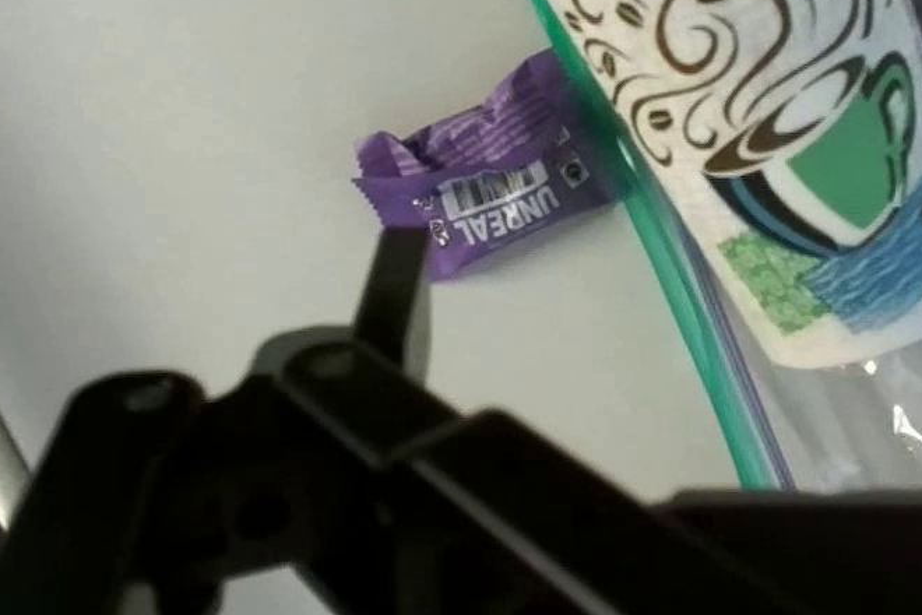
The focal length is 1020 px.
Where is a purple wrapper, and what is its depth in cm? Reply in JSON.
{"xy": [486, 176], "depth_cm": 29.8}
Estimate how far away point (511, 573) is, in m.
0.082
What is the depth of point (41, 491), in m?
0.094
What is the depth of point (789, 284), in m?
0.240
